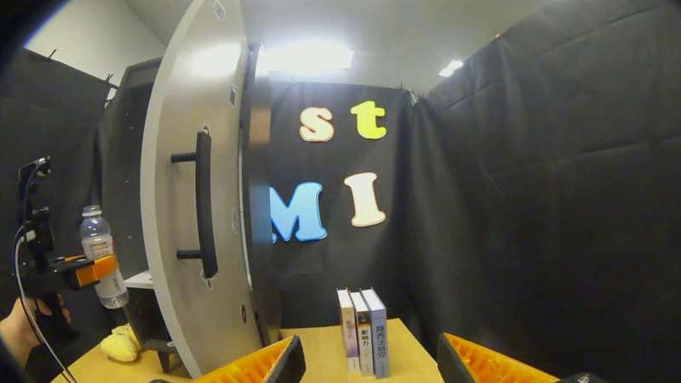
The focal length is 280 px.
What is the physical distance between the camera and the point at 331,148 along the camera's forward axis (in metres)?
1.336

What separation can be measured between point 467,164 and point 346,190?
0.571m

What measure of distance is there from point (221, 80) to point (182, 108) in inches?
6.53

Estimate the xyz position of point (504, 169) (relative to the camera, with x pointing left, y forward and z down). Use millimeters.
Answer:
(-537, 775, -98)

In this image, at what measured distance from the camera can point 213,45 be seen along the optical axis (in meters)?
0.292

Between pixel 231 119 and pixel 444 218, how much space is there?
95.2 cm

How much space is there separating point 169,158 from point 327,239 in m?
1.029

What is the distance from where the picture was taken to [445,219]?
109.4cm

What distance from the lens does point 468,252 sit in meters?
0.924

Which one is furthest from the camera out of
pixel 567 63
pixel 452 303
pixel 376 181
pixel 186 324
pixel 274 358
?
pixel 376 181

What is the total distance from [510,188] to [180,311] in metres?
0.894

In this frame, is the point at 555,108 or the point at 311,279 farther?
the point at 311,279

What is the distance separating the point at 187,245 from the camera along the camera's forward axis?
0.817 feet

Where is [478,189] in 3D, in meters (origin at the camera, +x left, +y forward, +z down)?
(-0.509, 0.912, -0.018)

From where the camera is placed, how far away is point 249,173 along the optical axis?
54.3 centimetres

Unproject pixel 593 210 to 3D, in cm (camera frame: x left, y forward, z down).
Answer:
(-59.9, 43.4, 3.1)

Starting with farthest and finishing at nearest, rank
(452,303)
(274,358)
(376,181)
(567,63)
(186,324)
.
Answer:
(376,181)
(452,303)
(567,63)
(186,324)
(274,358)

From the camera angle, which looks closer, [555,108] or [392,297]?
[555,108]

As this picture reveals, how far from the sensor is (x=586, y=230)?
44.9 centimetres

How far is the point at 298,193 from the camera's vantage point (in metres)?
1.243

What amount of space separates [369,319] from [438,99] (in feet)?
3.806

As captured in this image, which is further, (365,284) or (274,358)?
(365,284)

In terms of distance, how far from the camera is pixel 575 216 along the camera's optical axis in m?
0.488
